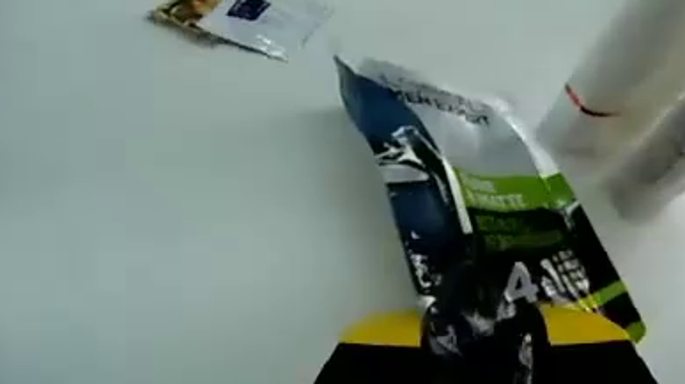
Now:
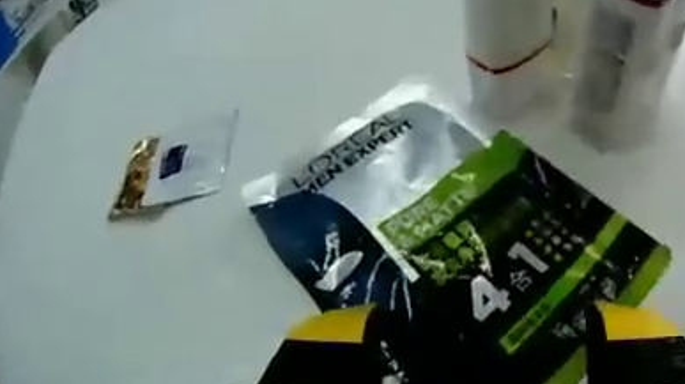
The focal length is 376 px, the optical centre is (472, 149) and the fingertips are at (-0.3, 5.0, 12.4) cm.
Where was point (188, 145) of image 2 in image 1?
[270, 5]
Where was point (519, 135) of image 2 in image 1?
[569, 180]
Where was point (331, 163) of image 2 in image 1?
[420, 93]
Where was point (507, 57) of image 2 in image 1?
[598, 104]
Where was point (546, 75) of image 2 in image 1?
[602, 136]
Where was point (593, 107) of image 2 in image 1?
[638, 176]
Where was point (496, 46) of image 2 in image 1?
[599, 93]
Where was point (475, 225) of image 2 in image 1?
[521, 227]
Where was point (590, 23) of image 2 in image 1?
[675, 114]
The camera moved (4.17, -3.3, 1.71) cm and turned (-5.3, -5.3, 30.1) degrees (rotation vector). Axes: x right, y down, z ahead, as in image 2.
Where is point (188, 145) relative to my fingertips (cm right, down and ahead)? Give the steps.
In image 1: (270, 5)
Lens distortion: too large to triangulate
Depth: about 18.8 cm
Right of the camera: about -18.0 cm
Down from the camera: about -0.2 cm
Offset = (right, down, depth) - fingertips = (-18.0, -0.2, 18.8) - (-0.3, 5.0, 12.4) = (-17.7, -5.2, 6.4) cm
Would closing now pinch that exact spot? no
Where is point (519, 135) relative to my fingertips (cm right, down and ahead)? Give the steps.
In image 1: (569, 180)
Lens distortion: small
Corrected for the turn = (569, 180) rotated by (5.3, 5.3, -30.1) degrees = (599, 83)
Parallax in x = 599 - 519 = 80 px
Pixels from centre = 599 - 472 = 127 px
Depth = (focal length * move right - pixels from centre * move ahead) / parallax = (376 * 4.17 - 127 * 1.71) / 80 = (1567.92 - 217.17) / 80 = 1350.75 / 80 = 16.9 cm
Right of the camera = (x - centre x) * depth / focal length = (519 - 472) * 16.9 / 376 = 2.1 cm
Down from the camera = (y - centre y) * depth / focal length = (135 - 149) * 16.9 / 376 = -0.6 cm
Offset = (right, down, depth) - fingertips = (2.1, -0.6, 16.9) - (-0.3, 5.0, 12.4) = (2.4, -5.6, 4.5) cm
Would closing now pinch that exact spot? no
